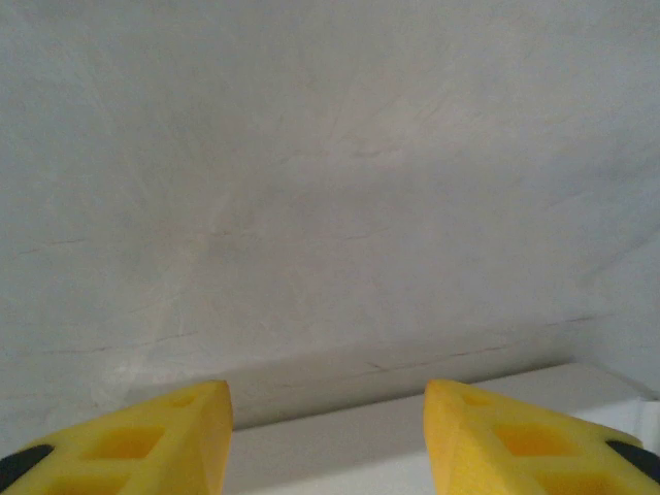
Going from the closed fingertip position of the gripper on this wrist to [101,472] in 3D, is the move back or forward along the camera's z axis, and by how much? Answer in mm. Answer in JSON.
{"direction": "back", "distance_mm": 35}

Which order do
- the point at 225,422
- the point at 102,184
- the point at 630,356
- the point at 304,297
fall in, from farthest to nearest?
the point at 630,356 > the point at 304,297 > the point at 102,184 > the point at 225,422

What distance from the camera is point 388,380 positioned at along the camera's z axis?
0.511 ft

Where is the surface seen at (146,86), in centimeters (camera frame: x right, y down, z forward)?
(-4.8, -4.4, 10.9)

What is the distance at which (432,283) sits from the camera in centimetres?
14.9

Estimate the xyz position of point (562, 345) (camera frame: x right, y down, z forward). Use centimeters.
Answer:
(10.4, 4.2, 17.5)

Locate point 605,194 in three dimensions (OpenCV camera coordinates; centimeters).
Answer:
(11.2, -2.2, 15.9)

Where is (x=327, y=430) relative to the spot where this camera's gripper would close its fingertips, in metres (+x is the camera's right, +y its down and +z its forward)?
(0.000, 0.028, 0.047)

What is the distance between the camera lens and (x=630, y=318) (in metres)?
0.182

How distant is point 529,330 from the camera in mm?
168

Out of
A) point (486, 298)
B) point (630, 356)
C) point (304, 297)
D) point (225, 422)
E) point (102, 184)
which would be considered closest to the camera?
point (225, 422)

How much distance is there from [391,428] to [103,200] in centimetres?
11.8

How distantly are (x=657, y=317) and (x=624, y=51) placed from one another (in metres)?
0.121

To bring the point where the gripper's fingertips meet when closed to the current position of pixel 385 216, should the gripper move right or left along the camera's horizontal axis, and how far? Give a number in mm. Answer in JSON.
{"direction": "right", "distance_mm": 20}

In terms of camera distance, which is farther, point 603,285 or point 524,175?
point 603,285

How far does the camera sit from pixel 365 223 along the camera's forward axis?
0.136 metres

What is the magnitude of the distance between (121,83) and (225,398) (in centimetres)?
8.6

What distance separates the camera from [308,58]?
118 mm

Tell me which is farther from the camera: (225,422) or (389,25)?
(389,25)

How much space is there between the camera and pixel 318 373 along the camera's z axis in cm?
14.7

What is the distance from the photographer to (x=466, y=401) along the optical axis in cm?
7.8

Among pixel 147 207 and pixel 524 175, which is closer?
pixel 147 207

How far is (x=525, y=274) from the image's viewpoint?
0.160m

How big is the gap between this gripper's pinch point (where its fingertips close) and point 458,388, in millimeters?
29

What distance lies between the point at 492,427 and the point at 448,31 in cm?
11.5
